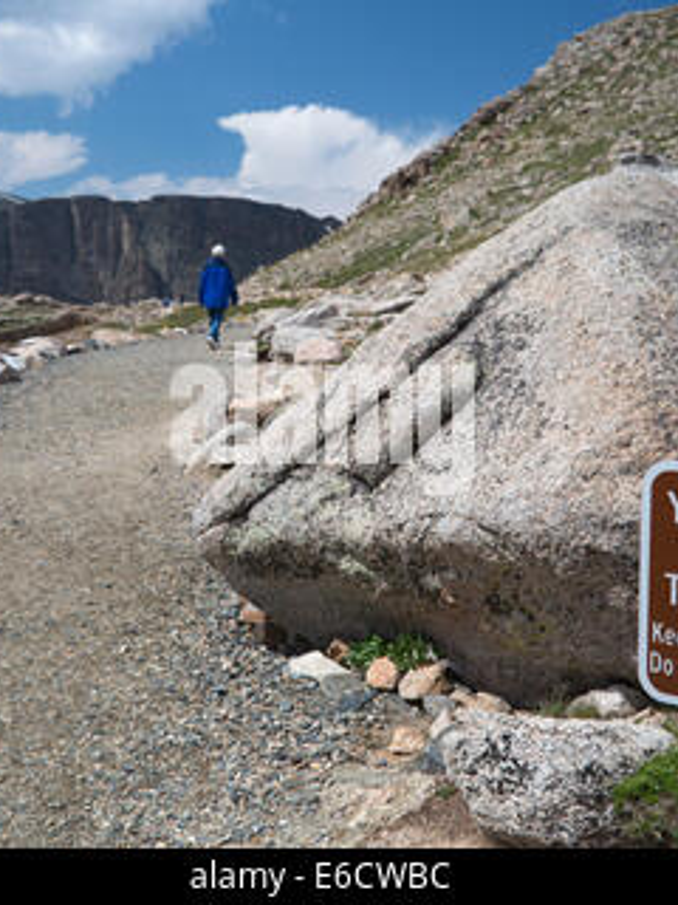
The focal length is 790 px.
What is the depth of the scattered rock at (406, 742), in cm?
653.1
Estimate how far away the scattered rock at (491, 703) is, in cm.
678.9
